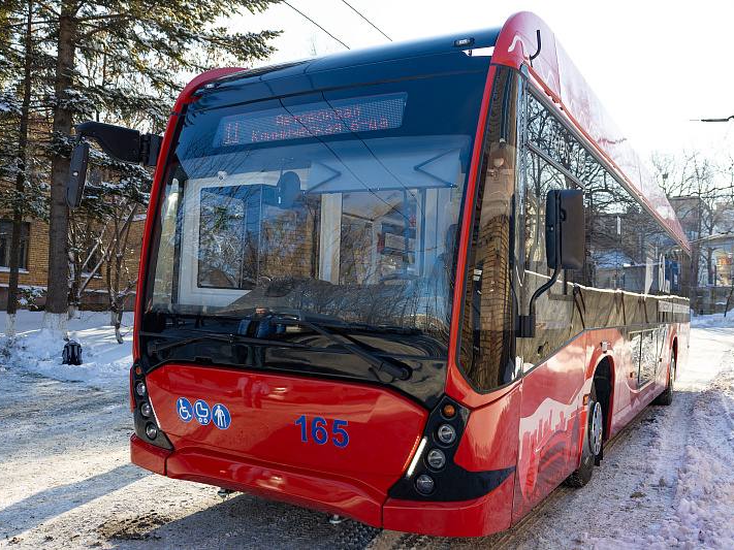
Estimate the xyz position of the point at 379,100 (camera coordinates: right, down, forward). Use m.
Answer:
(0.07, -0.95, 3.54)

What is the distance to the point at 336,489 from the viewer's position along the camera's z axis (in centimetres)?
322

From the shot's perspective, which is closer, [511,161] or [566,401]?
[511,161]

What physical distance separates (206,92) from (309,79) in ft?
2.51

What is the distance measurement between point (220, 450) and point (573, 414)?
94.1 inches

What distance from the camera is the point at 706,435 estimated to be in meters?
7.28

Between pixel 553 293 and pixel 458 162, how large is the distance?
1.18 m

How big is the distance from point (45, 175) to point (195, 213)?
14.9m

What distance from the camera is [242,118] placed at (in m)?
3.90

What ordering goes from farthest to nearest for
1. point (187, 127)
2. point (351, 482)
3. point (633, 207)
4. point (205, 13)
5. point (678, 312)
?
1. point (205, 13)
2. point (678, 312)
3. point (633, 207)
4. point (187, 127)
5. point (351, 482)

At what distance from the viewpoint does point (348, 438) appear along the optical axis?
324 cm

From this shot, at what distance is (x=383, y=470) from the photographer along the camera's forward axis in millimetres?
3174

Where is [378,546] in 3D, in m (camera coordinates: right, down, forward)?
(0.07, 1.60, 3.82)

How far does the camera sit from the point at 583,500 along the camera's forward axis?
4.94 m

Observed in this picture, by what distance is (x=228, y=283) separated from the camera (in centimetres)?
373

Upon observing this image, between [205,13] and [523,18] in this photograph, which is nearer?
[523,18]

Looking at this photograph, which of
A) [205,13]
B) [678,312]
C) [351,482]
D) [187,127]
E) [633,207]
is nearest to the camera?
[351,482]

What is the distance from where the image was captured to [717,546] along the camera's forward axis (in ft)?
12.6

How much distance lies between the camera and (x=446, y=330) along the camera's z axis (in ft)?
10.1

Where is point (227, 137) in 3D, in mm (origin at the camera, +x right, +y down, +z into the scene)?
(-841, -829, 3927)

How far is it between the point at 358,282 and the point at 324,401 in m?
0.63

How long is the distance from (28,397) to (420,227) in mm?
7946

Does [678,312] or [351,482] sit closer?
[351,482]
